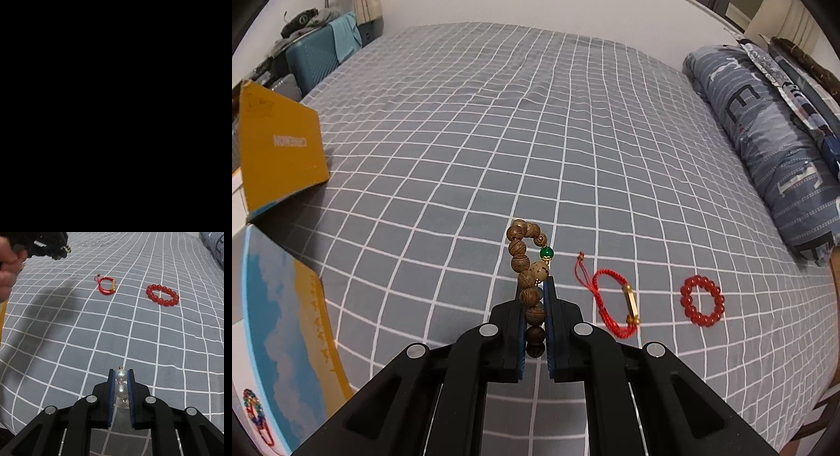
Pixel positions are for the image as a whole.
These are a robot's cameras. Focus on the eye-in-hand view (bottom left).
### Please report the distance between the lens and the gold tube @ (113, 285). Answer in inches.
11.2 inches

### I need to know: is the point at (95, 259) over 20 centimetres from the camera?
yes

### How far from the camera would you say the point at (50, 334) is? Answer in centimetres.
22.2 centimetres

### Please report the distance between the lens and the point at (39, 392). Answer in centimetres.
16.4 centimetres

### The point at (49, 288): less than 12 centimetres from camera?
no

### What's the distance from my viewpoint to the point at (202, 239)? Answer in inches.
24.7 inches

